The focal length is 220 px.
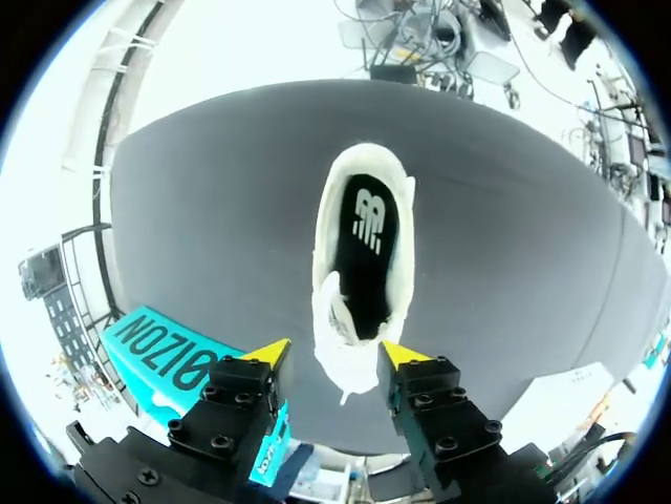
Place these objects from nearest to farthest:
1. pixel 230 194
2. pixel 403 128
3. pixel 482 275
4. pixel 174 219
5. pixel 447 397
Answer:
1. pixel 447 397
2. pixel 403 128
3. pixel 482 275
4. pixel 230 194
5. pixel 174 219

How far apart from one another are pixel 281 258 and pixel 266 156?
13.2 cm

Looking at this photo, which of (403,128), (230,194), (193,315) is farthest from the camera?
(193,315)

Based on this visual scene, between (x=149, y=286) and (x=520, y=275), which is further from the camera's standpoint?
(x=149, y=286)

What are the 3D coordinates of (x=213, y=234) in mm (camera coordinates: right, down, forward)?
(-181, -33, 289)

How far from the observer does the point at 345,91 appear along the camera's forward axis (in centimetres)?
21.1

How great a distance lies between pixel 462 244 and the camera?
235 millimetres

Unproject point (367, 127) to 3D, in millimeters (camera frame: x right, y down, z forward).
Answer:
(35, -148, 220)

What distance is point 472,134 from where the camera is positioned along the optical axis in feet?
0.649

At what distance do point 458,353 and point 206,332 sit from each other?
434mm

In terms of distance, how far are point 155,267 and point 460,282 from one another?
52.7 cm

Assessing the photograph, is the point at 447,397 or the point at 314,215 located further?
the point at 314,215

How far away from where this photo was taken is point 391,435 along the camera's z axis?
350 millimetres

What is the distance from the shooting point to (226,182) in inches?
10.44

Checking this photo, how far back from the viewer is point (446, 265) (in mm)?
245

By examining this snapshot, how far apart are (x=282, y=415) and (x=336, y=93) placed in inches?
20.63

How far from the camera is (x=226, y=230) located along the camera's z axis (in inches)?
11.16

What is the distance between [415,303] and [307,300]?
0.141 m

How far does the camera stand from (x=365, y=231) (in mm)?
214

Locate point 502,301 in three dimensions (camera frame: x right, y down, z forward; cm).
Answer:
(23.3, 6.2, 24.2)

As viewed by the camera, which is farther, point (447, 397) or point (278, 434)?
point (278, 434)

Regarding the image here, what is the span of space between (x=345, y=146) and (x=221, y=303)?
0.968 ft

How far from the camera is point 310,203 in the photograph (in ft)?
0.835
